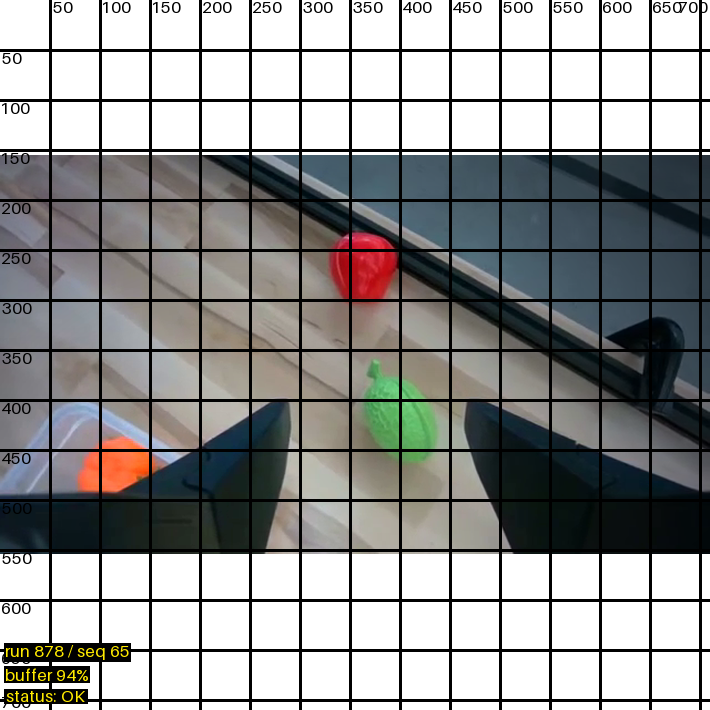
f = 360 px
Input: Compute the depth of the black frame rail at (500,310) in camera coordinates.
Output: From the lens, the black frame rail at (500,310) is about 312 mm away.
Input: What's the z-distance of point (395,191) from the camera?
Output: Point (395,191) appears at a camera distance of 1348 mm.
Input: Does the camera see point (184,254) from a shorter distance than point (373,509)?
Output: nope
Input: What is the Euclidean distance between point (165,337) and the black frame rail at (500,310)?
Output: Between point (165,337) and the black frame rail at (500,310), the distance is 305 mm.
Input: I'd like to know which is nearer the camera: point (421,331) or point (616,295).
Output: Depth-wise, of point (421,331) and point (616,295), the nearer is point (421,331).
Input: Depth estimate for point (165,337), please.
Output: From where the picture was taken, point (165,337) is about 337 mm away.
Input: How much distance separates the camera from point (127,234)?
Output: The distance between the camera and point (127,234) comes out to 370 mm.
